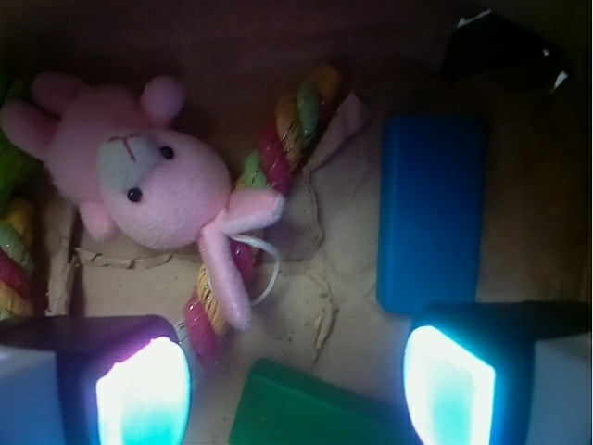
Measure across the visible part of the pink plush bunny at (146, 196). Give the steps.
Real size: about 5.1 cm
Opposite edges: (100, 239), (204, 144)
Apparent size = sqrt((204 - 100)^2 + (239 - 144)^2) = 141 px
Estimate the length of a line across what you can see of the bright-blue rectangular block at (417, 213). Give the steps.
Real size: about 3.4 cm
Opposite edges: (379, 212), (481, 216)
Apparent size = sqrt((481 - 379)^2 + (216 - 212)^2) = 102 px
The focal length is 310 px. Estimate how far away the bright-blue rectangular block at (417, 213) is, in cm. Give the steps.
Depth = focal length * real size / apparent size = 310 * 3.4 / 102 = 10.3 cm
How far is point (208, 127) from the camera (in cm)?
12.7
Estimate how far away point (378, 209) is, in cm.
12.0
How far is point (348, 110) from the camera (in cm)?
10.6
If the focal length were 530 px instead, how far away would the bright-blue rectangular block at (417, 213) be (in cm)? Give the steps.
Depth = focal length * real size / apparent size = 530 * 3.4 / 102 = 17.7 cm
